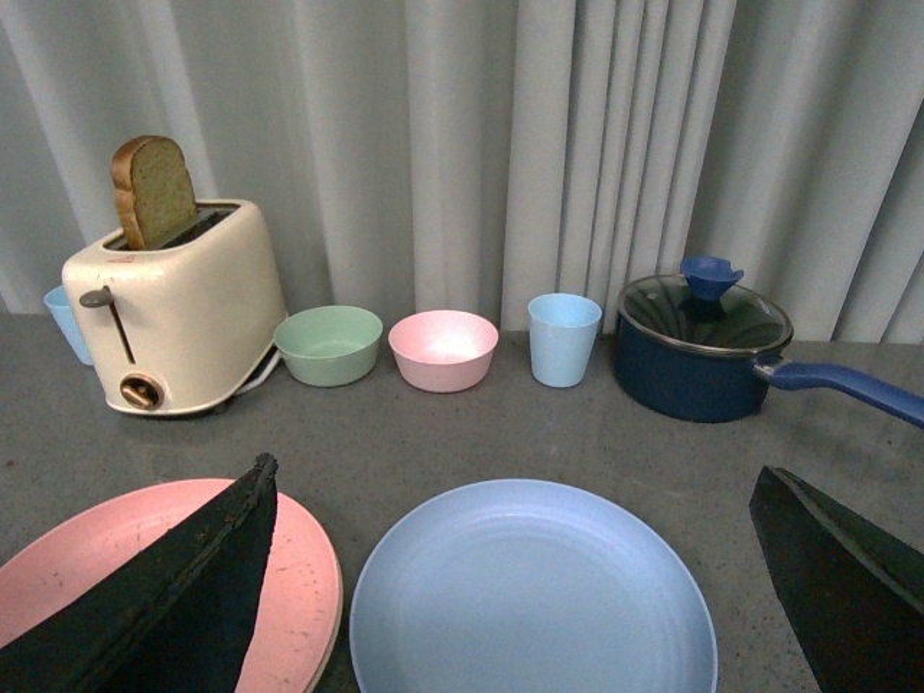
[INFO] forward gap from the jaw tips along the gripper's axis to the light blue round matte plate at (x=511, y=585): 19.0 cm
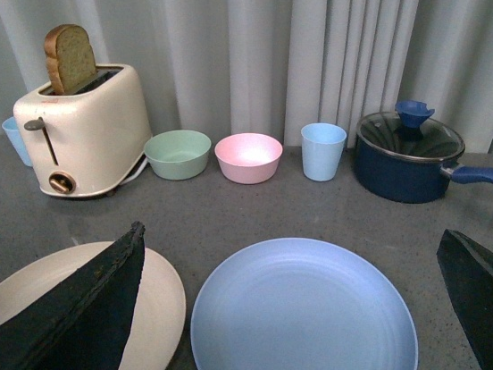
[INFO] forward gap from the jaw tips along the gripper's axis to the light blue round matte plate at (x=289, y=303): 19.0 cm
